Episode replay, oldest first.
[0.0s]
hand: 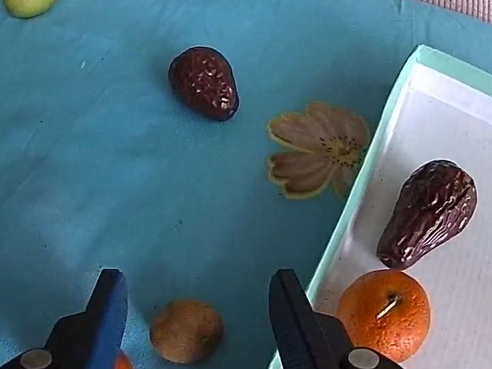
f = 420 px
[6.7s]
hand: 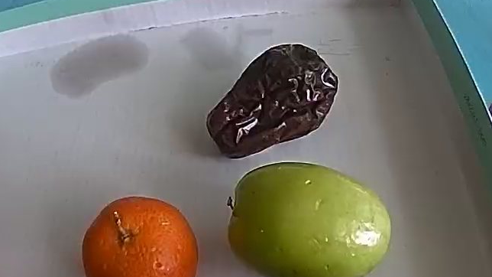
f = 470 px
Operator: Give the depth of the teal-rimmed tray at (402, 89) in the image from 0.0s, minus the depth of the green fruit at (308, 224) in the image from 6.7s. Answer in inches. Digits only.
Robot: 2.7
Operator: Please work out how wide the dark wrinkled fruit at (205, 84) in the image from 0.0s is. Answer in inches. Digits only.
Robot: 1.8
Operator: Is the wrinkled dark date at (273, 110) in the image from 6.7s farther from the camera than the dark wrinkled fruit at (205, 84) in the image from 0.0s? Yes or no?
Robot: No
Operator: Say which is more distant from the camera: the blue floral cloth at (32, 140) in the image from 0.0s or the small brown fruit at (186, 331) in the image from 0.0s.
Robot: blue floral cloth
